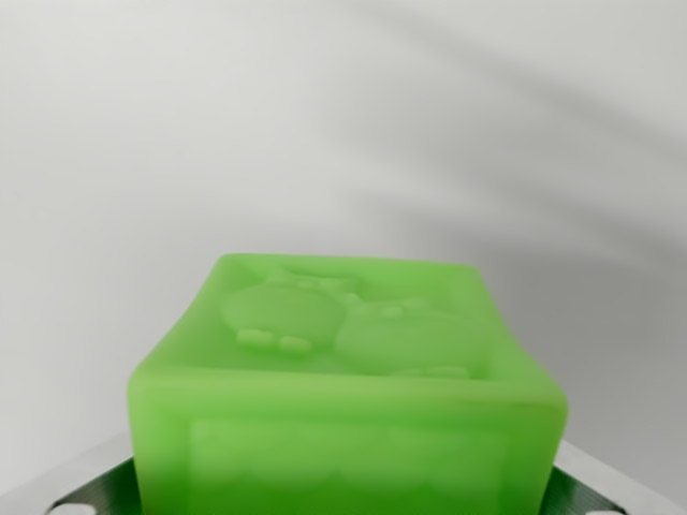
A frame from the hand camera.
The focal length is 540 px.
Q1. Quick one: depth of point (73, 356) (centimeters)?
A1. 26.1 cm

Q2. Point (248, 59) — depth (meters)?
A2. 0.224 m

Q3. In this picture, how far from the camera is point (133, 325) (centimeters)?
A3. 25.6 cm

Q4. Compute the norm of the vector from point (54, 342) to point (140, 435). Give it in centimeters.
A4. 21.6 cm

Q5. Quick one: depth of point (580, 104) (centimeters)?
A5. 22.9 cm

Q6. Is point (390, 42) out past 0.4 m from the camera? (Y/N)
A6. N

